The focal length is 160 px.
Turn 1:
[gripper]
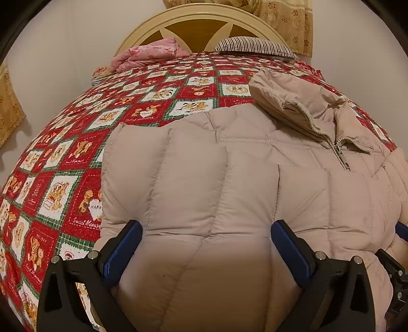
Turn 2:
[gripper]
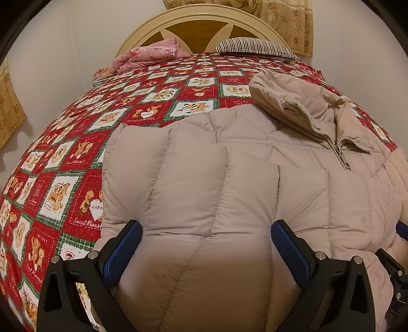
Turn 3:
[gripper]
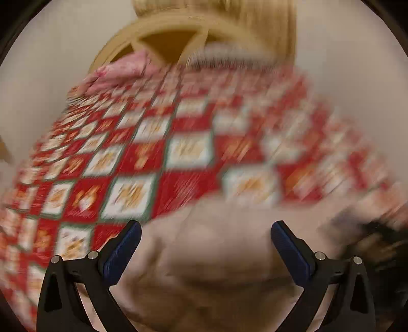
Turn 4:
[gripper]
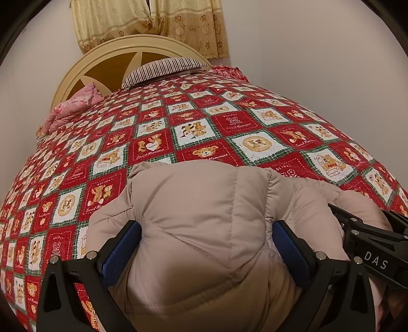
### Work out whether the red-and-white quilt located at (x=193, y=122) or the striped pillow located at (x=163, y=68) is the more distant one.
I'd go with the striped pillow.

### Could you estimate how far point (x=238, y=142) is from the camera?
Close to 27.1cm.

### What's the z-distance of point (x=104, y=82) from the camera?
It's 105.6cm away.

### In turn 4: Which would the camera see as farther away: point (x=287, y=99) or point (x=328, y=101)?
Point (x=328, y=101) is more distant.

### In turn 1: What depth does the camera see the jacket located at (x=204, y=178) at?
It's 10.7cm away.

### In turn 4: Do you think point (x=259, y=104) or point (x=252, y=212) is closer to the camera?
Looks like point (x=252, y=212).

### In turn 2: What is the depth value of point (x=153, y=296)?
It's about 6.5cm away.

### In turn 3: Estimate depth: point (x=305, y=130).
Roughly 32.4cm from the viewpoint.

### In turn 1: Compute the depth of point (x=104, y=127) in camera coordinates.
It's 23.9cm away.

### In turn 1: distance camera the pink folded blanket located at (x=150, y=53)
It's roughly 77.3cm from the lens.

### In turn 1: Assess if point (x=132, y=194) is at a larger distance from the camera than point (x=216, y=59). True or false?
False.

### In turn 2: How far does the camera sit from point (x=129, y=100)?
32.8cm or so.

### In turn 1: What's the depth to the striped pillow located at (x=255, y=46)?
That's 79.0cm.

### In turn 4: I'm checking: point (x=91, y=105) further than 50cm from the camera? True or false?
True.

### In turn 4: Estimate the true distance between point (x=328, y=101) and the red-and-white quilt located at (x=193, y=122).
~113.2cm

